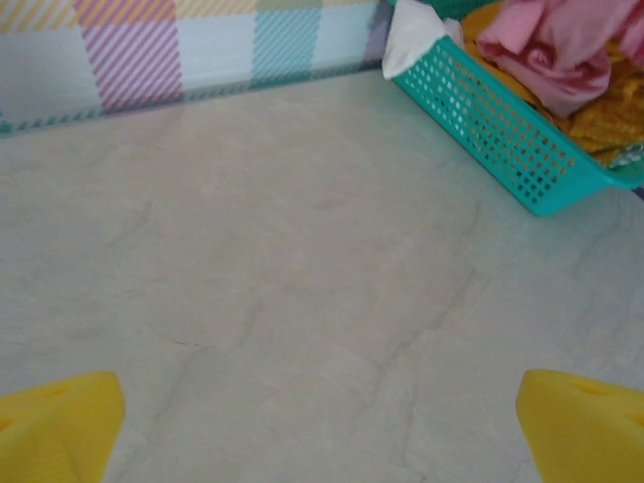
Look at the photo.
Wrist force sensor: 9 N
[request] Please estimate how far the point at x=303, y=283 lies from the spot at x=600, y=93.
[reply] About 408 millimeters
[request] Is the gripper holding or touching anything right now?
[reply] No, the gripper's fingers are apart with nothing between them.
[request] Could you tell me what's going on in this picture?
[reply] A pale, marbled surface fills most of the view, with a yellow gripper finger showing at each lower corner. In the upper right is a teal basket with holes in its sides, holding pink and mustard-coloured fabric. Along the top left runs a white covering with pastel checks and stripes.
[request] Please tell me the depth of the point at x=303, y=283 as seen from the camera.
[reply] About 343 millimeters
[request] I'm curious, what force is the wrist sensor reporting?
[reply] It reads 9 N.
